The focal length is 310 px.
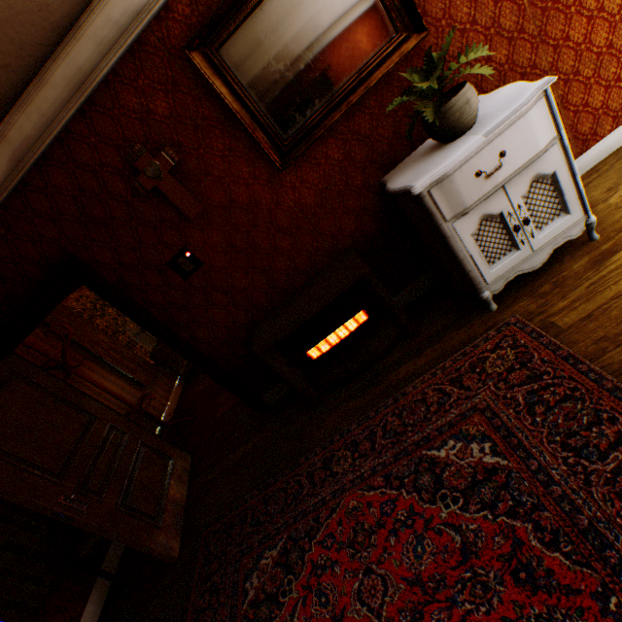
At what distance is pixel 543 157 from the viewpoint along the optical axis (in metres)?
1.95

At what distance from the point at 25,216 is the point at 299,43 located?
245 cm

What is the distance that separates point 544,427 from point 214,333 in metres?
2.68

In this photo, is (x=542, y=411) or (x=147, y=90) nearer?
(x=542, y=411)

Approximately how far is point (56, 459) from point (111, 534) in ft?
2.60

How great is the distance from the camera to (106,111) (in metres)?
2.21

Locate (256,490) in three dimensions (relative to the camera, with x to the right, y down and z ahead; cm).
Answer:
(-50, 162, 282)

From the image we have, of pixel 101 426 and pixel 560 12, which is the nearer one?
pixel 560 12

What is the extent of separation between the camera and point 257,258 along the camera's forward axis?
111 inches

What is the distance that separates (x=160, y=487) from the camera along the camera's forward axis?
3307 mm

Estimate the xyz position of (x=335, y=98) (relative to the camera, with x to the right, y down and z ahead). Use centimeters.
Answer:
(18, -157, 230)

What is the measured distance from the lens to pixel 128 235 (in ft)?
8.55

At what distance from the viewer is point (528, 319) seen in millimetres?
2197

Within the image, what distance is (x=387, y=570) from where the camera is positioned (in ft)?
5.53

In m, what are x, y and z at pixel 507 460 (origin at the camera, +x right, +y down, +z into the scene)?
(1.06, 0.81, 1.68)

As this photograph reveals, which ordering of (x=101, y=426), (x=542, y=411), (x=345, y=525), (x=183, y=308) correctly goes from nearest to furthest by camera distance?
1. (x=542, y=411)
2. (x=345, y=525)
3. (x=183, y=308)
4. (x=101, y=426)

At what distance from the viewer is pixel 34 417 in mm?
2797

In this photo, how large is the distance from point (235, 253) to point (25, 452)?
7.75ft

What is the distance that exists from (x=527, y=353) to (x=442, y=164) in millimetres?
1314

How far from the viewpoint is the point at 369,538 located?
6.10 feet

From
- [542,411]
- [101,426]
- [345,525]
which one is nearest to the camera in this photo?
[542,411]

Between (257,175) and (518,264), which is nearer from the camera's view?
(518,264)

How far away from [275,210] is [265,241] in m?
0.28
